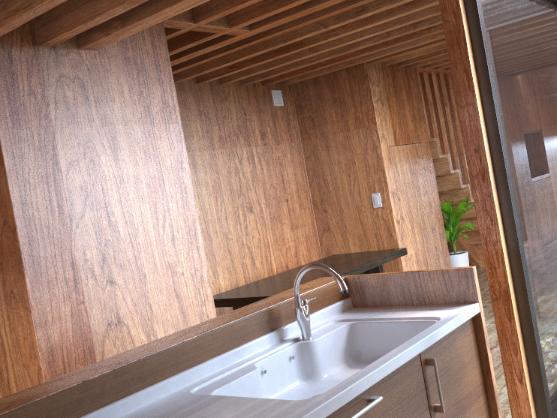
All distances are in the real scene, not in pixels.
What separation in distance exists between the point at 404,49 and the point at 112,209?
329cm

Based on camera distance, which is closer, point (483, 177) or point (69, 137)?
point (69, 137)

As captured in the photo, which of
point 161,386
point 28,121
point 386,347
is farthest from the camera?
point 28,121

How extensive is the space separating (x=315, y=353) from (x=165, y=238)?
3.59 ft

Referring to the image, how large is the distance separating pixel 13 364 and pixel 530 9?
3475mm

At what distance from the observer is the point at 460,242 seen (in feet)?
25.3

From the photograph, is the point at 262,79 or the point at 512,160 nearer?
the point at 512,160

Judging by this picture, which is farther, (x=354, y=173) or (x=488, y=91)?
(x=354, y=173)

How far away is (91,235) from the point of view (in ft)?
9.28

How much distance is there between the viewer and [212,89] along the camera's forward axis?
213 inches

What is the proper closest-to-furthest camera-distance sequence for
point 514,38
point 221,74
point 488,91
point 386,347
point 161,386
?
point 161,386, point 386,347, point 488,91, point 514,38, point 221,74

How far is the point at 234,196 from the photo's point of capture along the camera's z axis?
17.9 feet

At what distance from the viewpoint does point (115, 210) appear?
294 cm

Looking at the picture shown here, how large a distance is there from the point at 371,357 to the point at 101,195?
134cm

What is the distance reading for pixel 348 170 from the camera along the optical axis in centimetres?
602

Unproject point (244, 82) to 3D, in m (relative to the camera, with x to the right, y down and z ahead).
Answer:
(-0.29, -1.08, 5.70)

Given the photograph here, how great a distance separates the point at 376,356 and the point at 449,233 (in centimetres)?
467

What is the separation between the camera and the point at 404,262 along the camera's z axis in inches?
231

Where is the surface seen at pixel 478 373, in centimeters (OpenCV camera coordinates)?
(73, 60, 244)

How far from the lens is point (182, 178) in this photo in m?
3.29

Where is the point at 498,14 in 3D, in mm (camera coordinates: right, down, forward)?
(1187, -1048, 3584)

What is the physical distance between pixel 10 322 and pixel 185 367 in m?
1.01

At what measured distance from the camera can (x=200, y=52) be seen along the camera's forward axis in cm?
420
